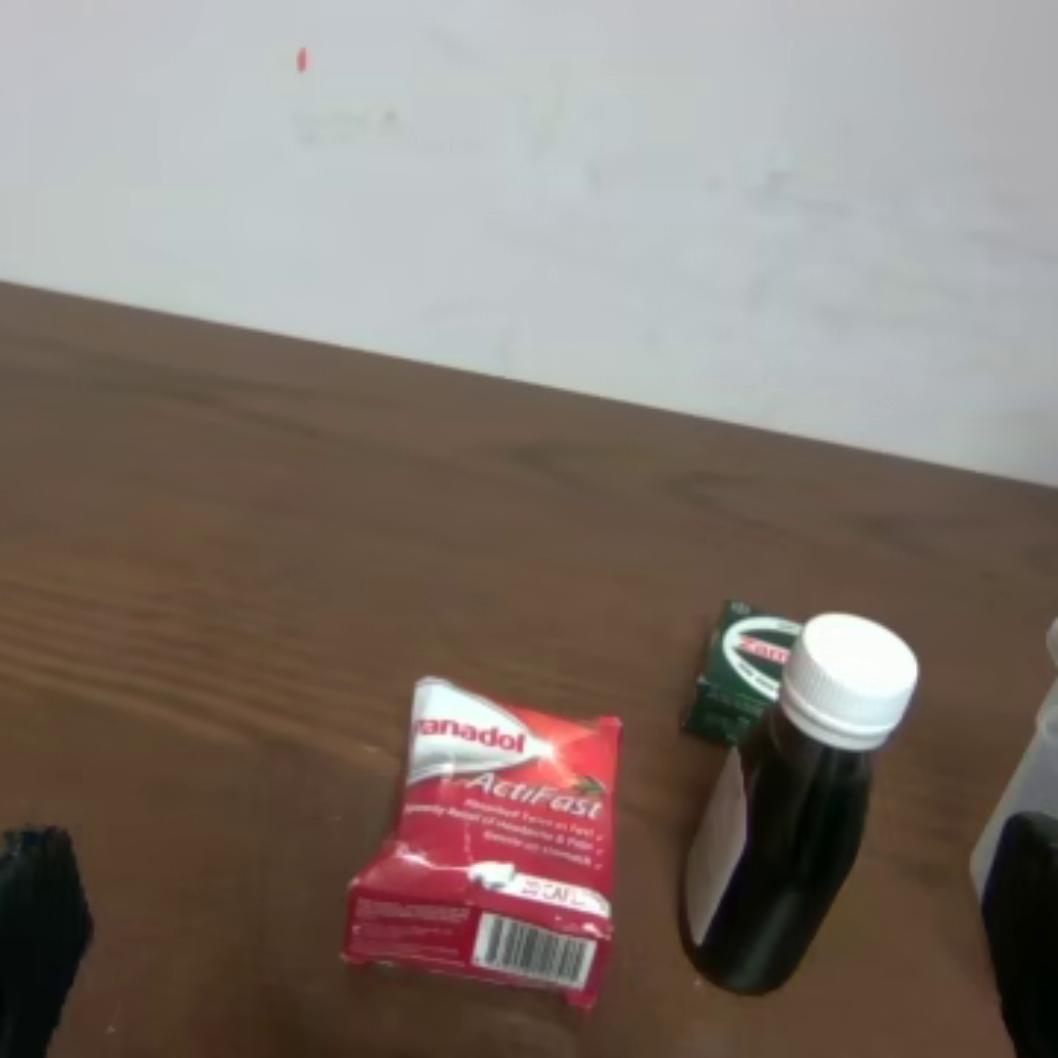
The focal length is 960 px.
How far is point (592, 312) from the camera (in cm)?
59.3
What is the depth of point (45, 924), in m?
0.089
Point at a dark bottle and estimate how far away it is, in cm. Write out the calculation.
Location: (783, 821)
Endpoints: (720, 774), (862, 831)
Size in the image = √((862 - 720)² + (831 - 774)²) = 153 px
Actual size ≈ 4.0 cm
Distance from the camera = focal length · actual size / size in the image = 960 · 4.0 / 153 = 25.1 cm
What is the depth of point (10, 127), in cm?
58.1
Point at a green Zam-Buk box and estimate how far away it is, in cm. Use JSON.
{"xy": [750, 645], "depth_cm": 37.1}
